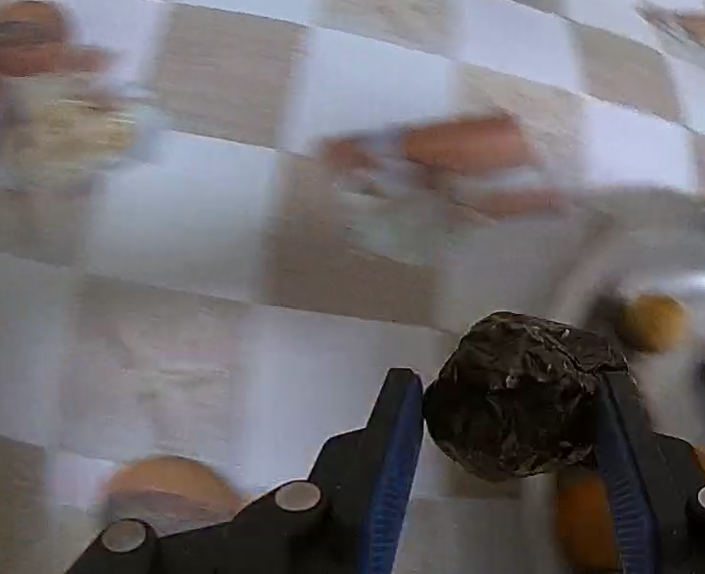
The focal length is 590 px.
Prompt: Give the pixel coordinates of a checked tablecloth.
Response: x=203, y=130

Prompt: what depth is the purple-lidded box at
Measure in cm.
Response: There isn't a purple-lidded box in this view.

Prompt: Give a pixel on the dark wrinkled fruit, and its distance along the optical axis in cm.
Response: x=525, y=395, 10.7 cm

